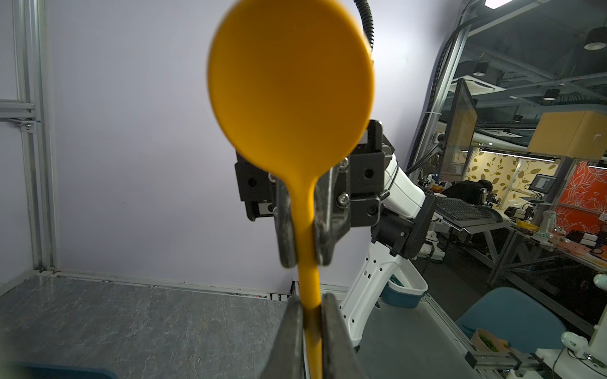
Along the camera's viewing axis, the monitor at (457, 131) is 568 millimetres out.
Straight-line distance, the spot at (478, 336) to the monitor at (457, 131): 1151 millimetres.
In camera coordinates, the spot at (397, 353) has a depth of 596 millimetres.
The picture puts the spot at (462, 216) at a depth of 645 millimetres.
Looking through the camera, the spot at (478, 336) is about 1122 millimetres away.
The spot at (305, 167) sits 63 millimetres from the camera.
